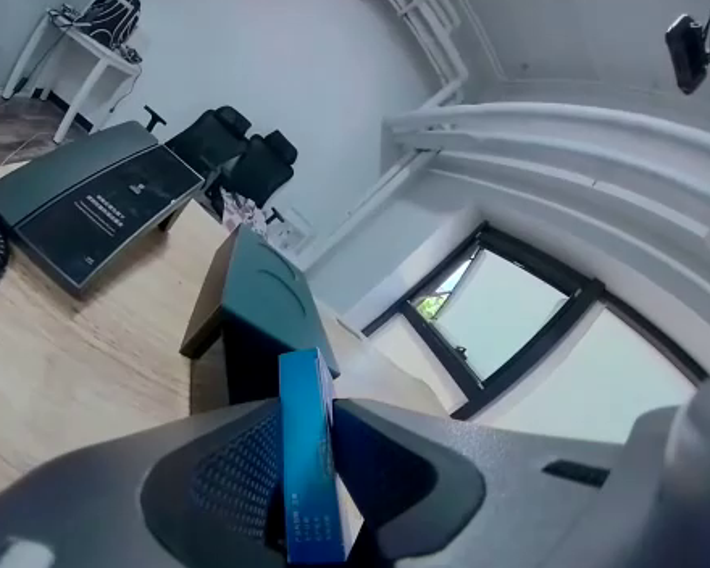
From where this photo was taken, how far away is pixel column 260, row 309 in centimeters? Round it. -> 22 centimeters.
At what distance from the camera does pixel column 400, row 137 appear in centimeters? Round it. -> 225 centimeters.
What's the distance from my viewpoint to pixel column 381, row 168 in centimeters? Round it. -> 250 centimeters.
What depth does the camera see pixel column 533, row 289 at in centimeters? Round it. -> 153 centimeters.
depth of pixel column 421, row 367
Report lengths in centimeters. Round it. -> 158 centimeters.
